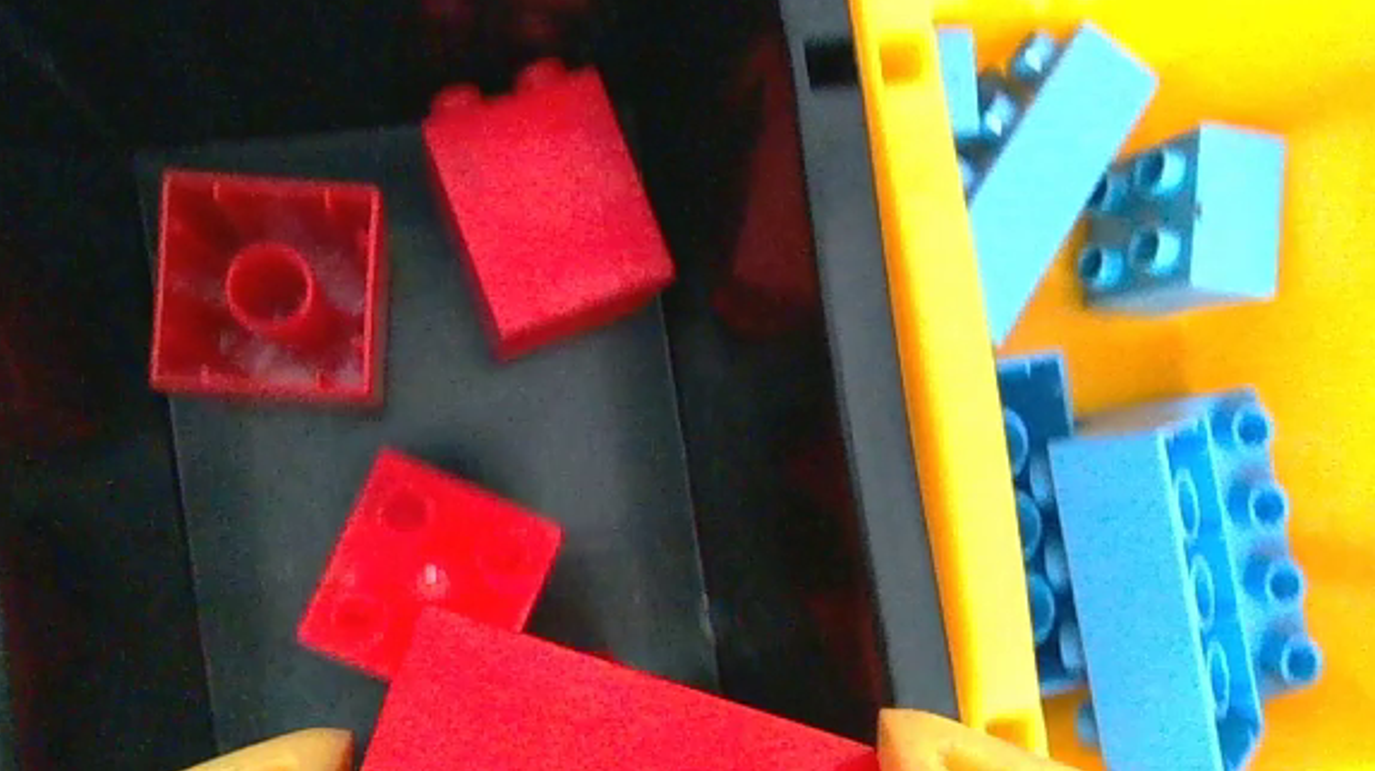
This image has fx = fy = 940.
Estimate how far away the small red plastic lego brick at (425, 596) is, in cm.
14.0
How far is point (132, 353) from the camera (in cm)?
15.7
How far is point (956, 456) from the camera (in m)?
0.116
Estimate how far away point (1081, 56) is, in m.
0.171
